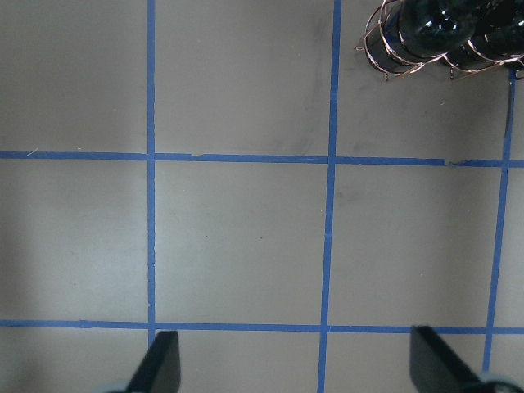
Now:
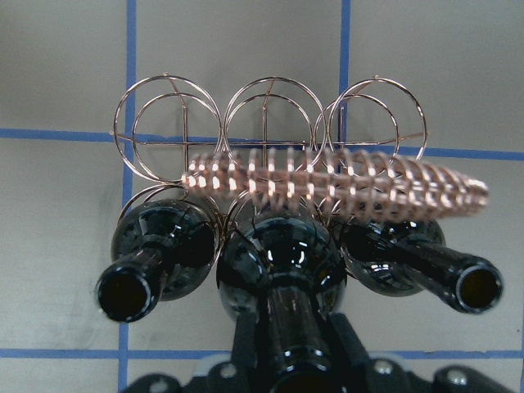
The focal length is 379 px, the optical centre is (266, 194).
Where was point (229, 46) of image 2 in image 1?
out of view
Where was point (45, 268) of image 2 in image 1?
[270, 87]
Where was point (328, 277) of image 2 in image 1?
moved
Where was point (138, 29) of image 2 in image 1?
out of view
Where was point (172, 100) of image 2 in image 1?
out of view
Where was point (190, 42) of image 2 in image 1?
out of view
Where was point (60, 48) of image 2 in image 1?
out of view
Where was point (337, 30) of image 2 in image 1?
out of view
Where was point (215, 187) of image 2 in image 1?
out of view
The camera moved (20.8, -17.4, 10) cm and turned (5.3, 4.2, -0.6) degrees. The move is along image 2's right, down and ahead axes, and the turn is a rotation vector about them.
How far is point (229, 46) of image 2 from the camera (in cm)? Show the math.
Same point in image 1: out of view, so can't triangulate
Depth: about 41.7 cm
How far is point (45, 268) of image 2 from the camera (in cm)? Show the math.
Same point in image 1: (270, 87)
Lens distortion: small
Corrected for the turn = (270, 87) rotated by (-5.3, -4.2, 0.6) degrees = (243, 124)
Shift in x = 243 - 45 = 198 px
Pixels from centre = 243 - 266 = -23 px
Depth = (focal length * move right - pixels from centre * move ahead) / shift = (379 * 20.8 - (-23) * 10) / 198 = (7883.2 - (-230)) / 198 = 8113.2 / 198 = 41.0 cm
